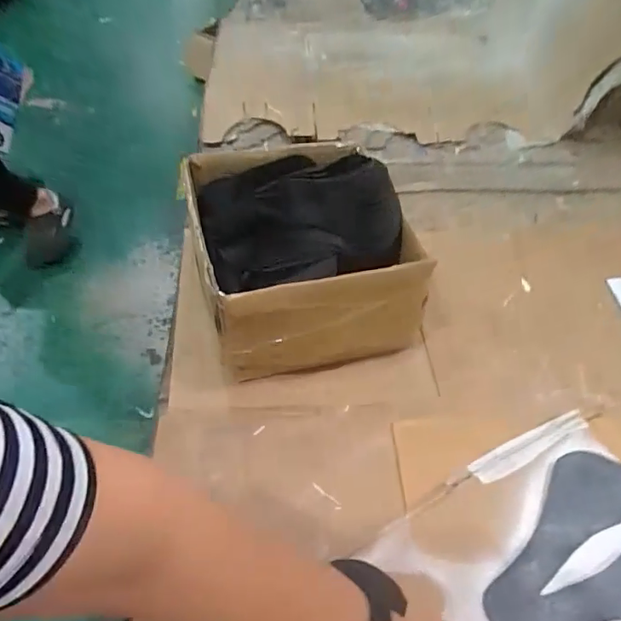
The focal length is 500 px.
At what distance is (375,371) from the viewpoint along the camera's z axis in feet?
2.189

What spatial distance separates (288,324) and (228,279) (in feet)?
0.329

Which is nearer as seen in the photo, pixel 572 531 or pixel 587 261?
pixel 572 531

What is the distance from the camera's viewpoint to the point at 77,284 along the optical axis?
1.978 metres

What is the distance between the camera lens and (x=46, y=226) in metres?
2.066

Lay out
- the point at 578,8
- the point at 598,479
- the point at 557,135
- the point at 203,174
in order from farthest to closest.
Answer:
1. the point at 578,8
2. the point at 557,135
3. the point at 203,174
4. the point at 598,479

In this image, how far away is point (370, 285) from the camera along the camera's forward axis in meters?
0.586

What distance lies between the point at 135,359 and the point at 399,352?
1167 mm

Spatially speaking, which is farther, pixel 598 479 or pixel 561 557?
pixel 598 479

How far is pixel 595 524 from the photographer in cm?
50.5

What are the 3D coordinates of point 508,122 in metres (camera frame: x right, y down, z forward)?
(0.412, -0.378, 1.059)

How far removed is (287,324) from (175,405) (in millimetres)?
187

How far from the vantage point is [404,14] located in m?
1.514

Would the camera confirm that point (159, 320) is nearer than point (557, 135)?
No

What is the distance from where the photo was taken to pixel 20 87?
7.031ft

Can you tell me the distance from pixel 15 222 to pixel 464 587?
7.045 feet

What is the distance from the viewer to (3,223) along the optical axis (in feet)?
6.803

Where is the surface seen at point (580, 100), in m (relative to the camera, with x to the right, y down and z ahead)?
(0.538, -0.408, 1.016)

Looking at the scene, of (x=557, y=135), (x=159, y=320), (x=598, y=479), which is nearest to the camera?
(x=598, y=479)

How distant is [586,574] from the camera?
18.53 inches

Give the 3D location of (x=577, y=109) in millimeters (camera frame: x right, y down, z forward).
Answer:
(538, -393, 1023)

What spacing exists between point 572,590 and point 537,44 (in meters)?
1.223

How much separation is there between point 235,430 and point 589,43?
101.6 centimetres
